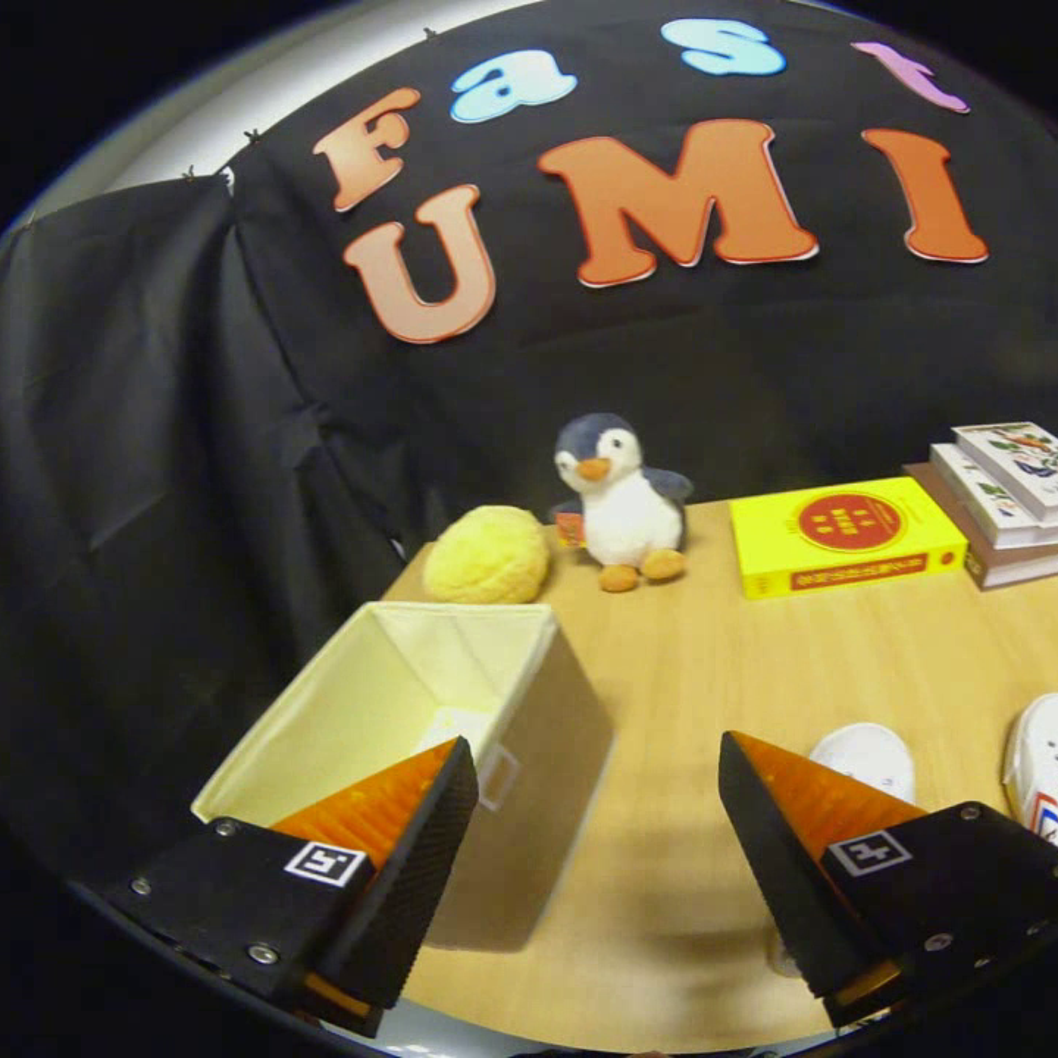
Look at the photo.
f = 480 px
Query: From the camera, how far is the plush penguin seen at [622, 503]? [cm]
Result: Estimated at 54.9 centimetres.
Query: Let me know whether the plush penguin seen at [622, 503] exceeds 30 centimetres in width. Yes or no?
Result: No.
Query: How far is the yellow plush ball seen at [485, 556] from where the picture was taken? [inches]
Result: The depth is 21.9 inches.
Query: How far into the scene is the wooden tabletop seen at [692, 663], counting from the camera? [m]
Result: 0.436 metres, roughly.
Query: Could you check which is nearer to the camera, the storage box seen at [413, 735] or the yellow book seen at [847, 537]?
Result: The storage box sits closer.
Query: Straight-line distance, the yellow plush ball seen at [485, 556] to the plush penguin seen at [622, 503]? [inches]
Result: ~6.9 inches
